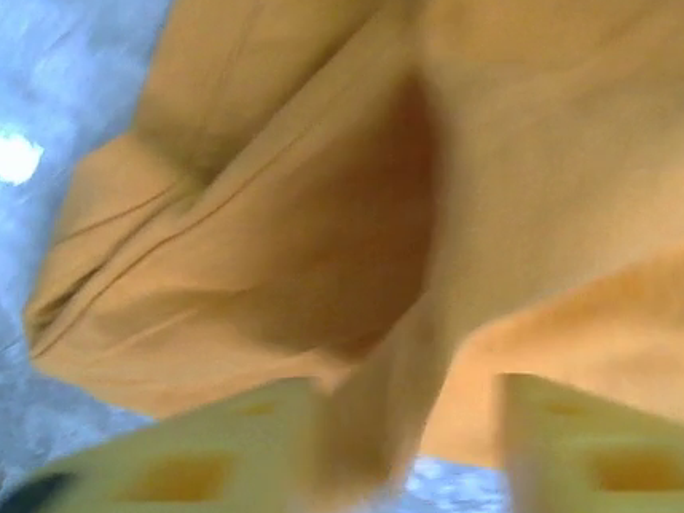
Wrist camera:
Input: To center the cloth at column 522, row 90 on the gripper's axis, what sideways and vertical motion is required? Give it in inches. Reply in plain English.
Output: Go 1.0 inches to the right and 1.2 inches up.
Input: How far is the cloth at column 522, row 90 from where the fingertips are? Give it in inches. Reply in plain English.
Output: It measures 2.8 inches.
